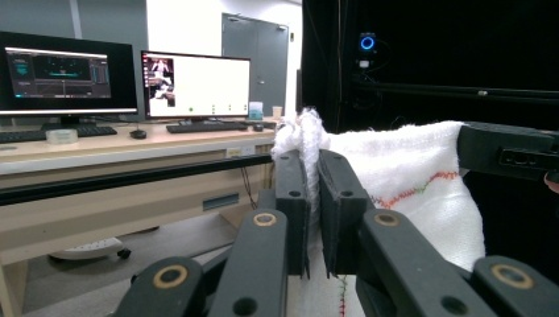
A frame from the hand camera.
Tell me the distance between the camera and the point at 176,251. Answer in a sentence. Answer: The z-distance from the camera to the point at 176,251 is 5.6 ft.
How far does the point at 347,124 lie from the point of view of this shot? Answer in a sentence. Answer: In this image, the depth of the point at 347,124 is roughly 4.9 ft.
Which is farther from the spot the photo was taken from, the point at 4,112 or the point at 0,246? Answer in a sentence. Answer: Comparing the point at 4,112 with the point at 0,246, the object at greater depth is the point at 4,112.
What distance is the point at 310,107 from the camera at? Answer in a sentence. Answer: The distance from the camera to the point at 310,107 is 4.6 ft.
